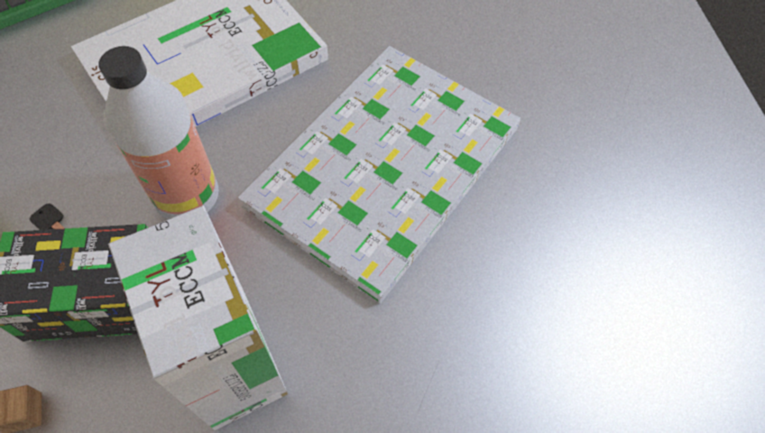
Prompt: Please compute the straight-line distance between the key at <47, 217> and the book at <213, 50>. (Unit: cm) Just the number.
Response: 23.7

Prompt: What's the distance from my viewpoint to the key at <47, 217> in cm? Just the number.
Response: 57.4

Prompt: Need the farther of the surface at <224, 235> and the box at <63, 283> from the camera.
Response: surface at <224, 235>

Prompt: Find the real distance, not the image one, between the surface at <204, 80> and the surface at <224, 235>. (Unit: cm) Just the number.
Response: 17.5

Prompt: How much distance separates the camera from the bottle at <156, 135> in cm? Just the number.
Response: 47.0

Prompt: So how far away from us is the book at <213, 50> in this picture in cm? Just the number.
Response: 65.6

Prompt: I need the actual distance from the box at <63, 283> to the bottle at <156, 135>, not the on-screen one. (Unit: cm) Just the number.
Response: 13.6

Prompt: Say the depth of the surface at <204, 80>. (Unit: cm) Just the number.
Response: 63.5

